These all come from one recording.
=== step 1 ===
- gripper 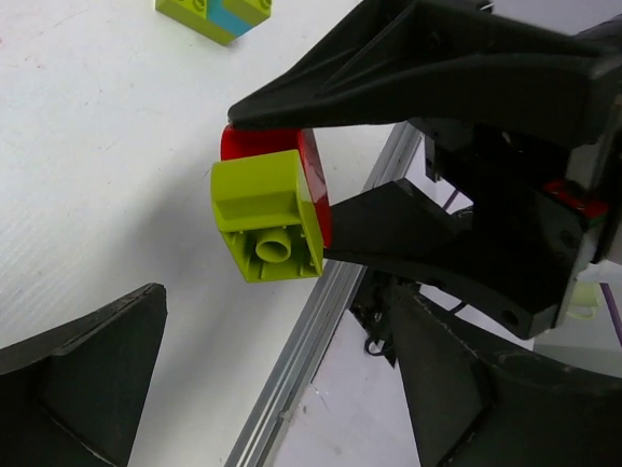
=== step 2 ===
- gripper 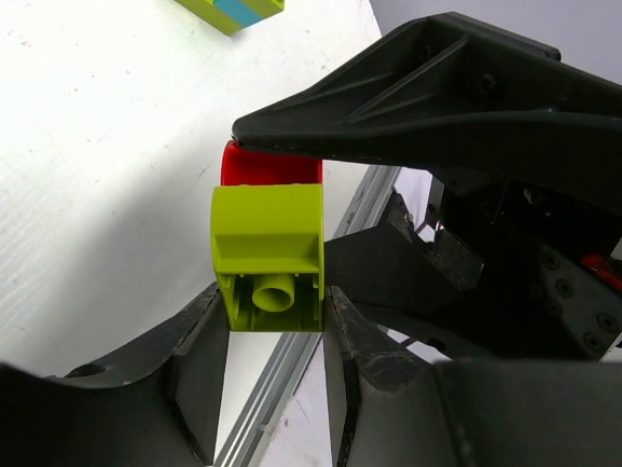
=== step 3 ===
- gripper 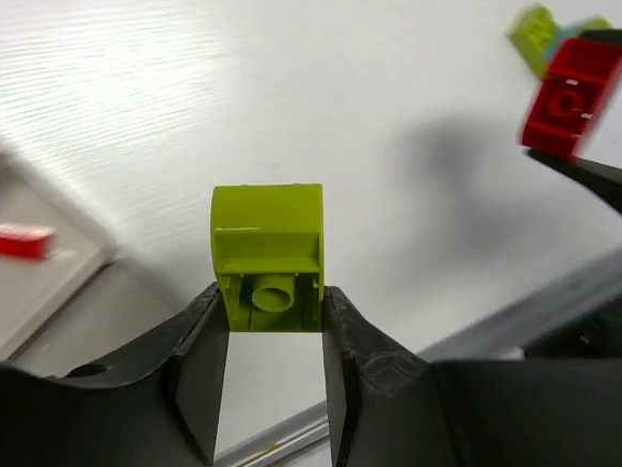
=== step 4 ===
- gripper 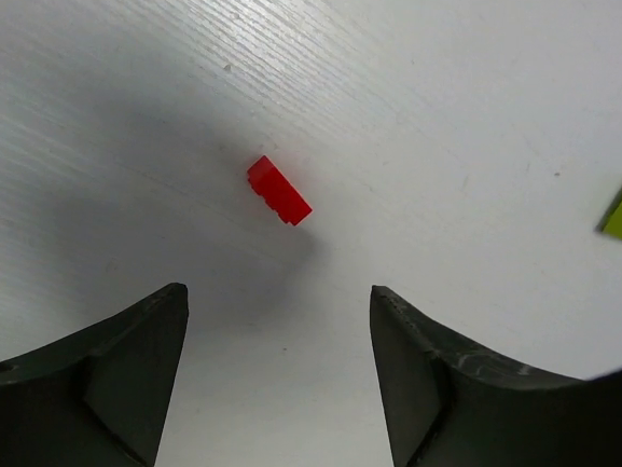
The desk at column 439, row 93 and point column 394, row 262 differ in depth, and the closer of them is the desk at column 439, row 93.
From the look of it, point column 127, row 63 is 5.4 inches from the camera.
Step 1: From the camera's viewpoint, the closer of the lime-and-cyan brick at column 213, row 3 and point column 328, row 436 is the lime-and-cyan brick at column 213, row 3.
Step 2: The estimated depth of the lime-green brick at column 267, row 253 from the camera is 4.8 inches.
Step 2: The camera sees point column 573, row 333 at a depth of 5.6 inches.
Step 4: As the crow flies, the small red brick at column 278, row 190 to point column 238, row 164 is 0.8 inches.
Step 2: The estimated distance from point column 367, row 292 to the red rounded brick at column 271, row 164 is 2.7 inches.
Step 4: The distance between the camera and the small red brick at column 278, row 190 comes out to 6.1 inches.
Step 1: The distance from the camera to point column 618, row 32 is 6.3 inches.
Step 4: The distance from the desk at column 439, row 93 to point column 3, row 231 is 6.9 inches.
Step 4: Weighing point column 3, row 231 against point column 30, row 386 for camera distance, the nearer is point column 30, row 386.
